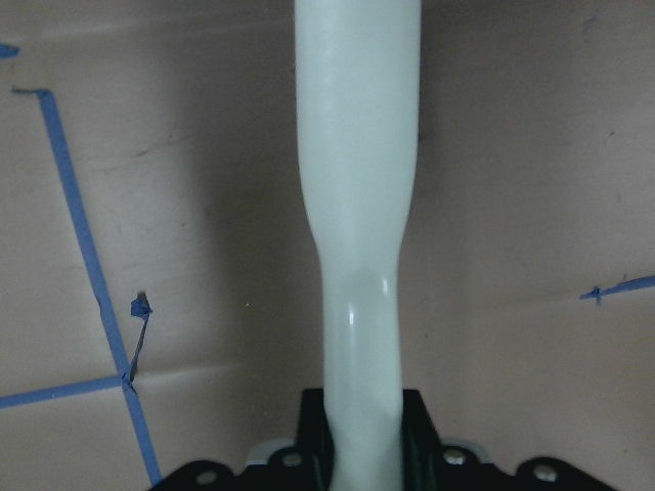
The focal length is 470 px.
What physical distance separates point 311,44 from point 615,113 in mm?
305

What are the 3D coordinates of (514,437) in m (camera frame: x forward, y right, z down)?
(0.434, 0.168, 0.174)

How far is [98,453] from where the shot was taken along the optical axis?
0.39m

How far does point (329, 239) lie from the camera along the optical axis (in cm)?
15.0

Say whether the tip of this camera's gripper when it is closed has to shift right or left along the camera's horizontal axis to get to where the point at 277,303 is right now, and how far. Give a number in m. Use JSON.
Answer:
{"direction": "left", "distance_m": 0.053}

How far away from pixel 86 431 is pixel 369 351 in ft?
1.10

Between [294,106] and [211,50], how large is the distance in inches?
2.53

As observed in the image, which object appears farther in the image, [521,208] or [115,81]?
[521,208]

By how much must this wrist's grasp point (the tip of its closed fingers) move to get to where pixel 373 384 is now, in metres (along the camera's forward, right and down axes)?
(-0.019, 0.000, -0.017)

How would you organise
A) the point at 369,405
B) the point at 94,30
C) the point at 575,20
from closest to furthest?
the point at 369,405 < the point at 94,30 < the point at 575,20

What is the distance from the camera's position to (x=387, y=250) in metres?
0.15

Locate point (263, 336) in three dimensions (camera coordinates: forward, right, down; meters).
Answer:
(0.375, -0.053, 0.070)

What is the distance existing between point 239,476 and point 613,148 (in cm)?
37.0

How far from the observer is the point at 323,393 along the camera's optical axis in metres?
0.15

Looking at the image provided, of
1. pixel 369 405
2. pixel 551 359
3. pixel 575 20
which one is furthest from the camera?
pixel 551 359

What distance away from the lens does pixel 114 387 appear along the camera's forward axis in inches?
14.66

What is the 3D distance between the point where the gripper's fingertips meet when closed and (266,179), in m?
0.22

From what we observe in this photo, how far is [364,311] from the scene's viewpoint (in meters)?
0.14

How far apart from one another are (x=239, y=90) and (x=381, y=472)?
262 millimetres

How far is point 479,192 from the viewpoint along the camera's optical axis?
1.187ft

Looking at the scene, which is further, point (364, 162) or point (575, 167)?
point (575, 167)

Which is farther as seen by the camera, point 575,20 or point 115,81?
point 575,20

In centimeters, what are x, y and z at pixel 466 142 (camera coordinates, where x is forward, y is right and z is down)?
(35.0, 10.0, -7.7)

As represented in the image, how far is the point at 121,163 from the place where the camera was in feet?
1.07

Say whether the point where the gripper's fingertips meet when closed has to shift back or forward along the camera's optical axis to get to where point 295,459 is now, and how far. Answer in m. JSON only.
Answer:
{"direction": "back", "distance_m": 0.048}

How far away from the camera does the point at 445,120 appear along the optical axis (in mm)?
343

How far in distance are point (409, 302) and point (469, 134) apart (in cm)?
13.7
